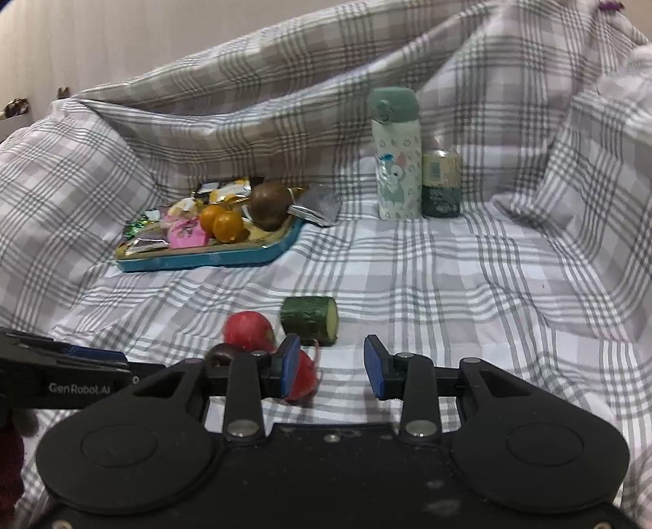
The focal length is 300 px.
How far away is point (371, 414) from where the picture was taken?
0.178m

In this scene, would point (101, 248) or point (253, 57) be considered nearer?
point (253, 57)

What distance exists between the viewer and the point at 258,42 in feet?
1.181

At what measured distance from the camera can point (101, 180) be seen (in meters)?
0.416

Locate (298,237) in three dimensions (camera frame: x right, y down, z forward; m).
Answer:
(-0.044, -0.038, 0.367)

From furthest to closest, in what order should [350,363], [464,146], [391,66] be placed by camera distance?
[464,146], [391,66], [350,363]

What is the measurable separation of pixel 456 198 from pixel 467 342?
0.797 feet

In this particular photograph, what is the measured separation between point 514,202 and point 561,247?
10.6cm

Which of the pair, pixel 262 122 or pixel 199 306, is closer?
pixel 199 306

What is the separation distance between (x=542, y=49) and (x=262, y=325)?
48.4 centimetres

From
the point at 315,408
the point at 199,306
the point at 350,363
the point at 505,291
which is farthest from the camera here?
the point at 199,306

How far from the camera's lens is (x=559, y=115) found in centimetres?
28.9

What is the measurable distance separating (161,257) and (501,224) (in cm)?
45.0

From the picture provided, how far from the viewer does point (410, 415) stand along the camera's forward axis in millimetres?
61

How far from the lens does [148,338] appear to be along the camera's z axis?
25.6 cm

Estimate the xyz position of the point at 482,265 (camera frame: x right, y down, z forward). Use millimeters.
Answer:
(155, -3, 293)

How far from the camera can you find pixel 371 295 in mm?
281

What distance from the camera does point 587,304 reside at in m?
0.212

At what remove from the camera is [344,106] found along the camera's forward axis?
15.71 inches

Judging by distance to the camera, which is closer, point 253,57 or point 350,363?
point 350,363

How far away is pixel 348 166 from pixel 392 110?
0.155m

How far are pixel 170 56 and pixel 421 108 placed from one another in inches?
17.85

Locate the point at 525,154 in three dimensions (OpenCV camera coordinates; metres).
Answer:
(0.262, -0.158, 0.338)
